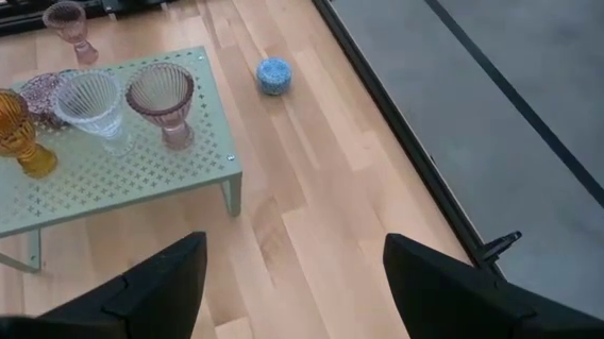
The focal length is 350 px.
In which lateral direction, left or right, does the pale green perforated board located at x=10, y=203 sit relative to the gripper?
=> Left
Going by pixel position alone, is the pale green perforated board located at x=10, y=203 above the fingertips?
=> Yes
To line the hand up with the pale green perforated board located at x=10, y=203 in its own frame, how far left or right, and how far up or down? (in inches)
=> 11.7 in left, 3.6 in down
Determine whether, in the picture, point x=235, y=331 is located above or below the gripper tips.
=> Below
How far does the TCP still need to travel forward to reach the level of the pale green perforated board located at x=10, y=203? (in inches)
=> Approx. 10.1 in
